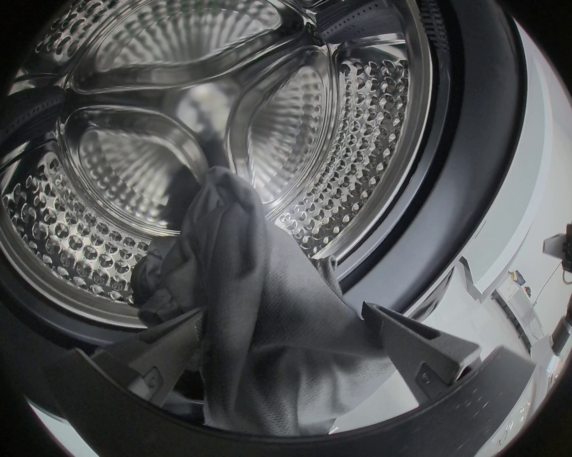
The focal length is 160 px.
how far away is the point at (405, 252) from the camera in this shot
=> About 11.0 cm.
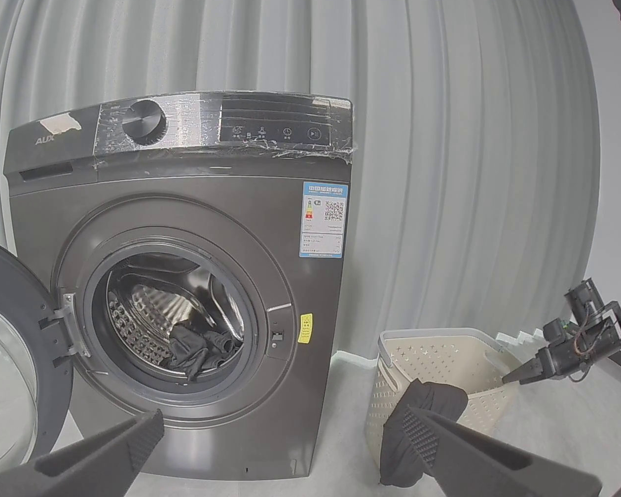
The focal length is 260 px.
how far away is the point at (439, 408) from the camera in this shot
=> About 43.0 cm.
